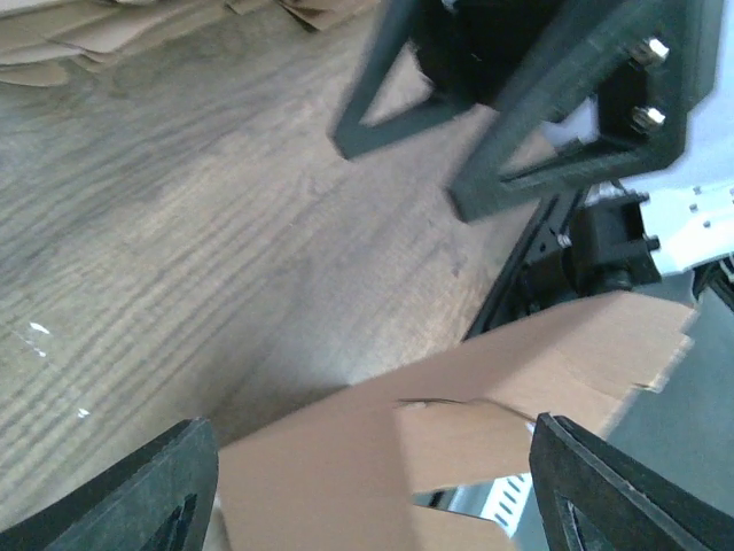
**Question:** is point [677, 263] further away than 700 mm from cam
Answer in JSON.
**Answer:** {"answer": false}

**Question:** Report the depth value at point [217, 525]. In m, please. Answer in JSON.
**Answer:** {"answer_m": 0.300}

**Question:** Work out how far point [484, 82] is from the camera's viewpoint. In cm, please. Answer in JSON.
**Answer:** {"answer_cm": 20.5}

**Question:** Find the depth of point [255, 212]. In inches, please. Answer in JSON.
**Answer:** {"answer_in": 15.6}

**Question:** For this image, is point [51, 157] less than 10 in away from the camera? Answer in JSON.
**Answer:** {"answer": false}

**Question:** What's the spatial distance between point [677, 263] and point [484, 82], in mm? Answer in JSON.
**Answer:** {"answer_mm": 280}

